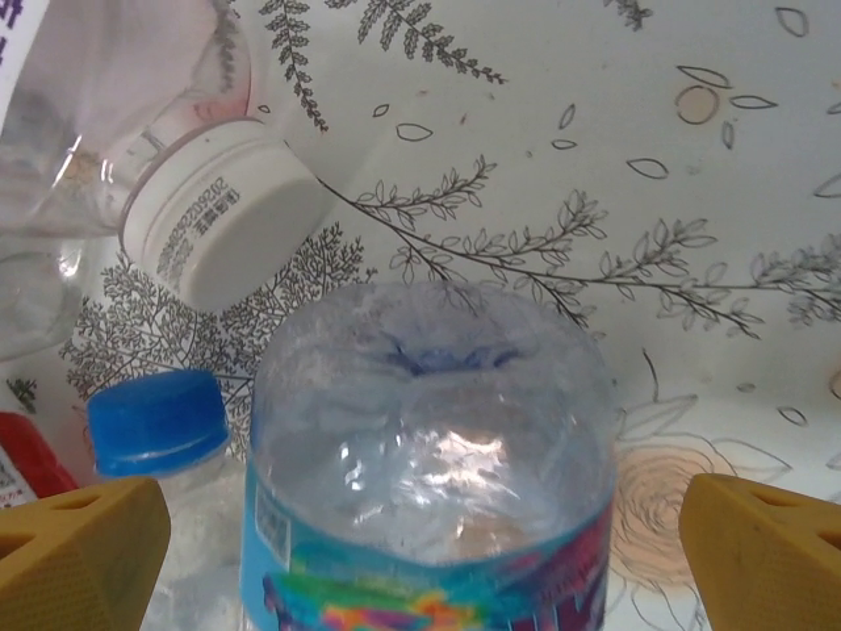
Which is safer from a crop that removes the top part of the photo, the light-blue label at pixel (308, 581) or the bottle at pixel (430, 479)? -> the light-blue label
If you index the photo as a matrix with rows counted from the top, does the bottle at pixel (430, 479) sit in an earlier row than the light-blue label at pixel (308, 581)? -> yes
